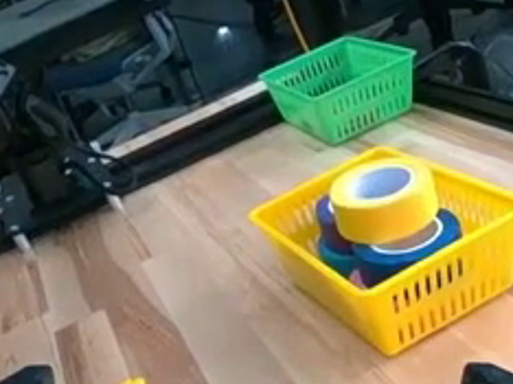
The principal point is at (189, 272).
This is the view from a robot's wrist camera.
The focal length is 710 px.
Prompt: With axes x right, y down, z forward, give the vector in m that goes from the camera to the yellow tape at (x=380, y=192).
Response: [0.109, -0.047, 0.429]

